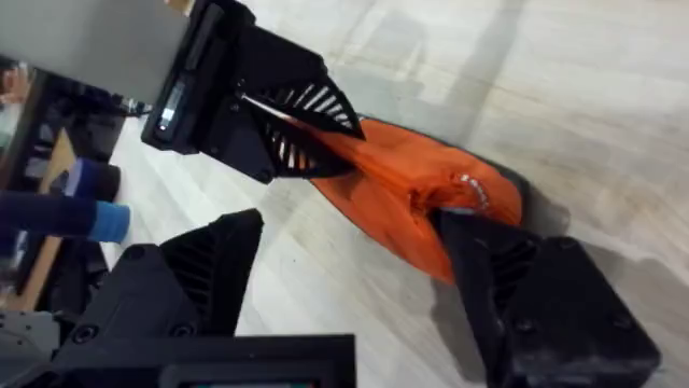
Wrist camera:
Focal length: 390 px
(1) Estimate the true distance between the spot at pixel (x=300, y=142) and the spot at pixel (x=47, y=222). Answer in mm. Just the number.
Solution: 634
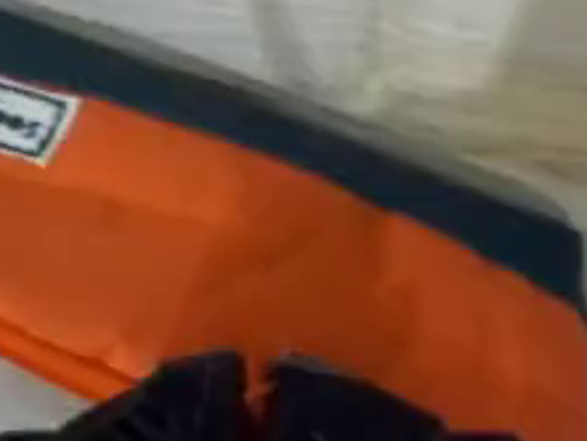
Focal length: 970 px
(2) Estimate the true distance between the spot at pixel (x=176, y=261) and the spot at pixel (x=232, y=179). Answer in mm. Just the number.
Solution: 27
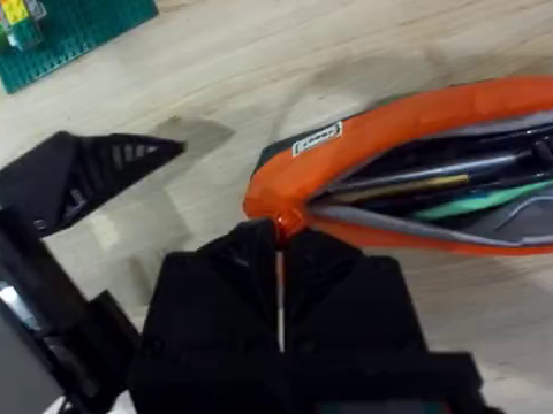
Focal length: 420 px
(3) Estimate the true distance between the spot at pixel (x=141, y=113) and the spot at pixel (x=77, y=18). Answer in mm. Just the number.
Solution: 95
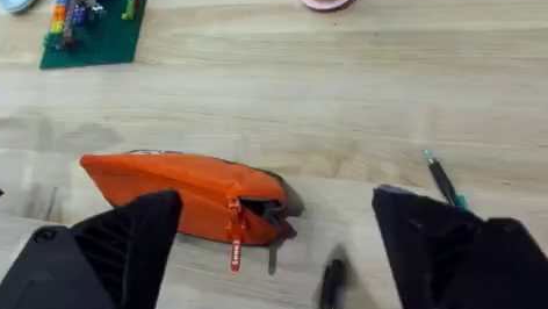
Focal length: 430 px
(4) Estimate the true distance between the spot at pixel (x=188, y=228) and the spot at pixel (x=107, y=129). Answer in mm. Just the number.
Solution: 211
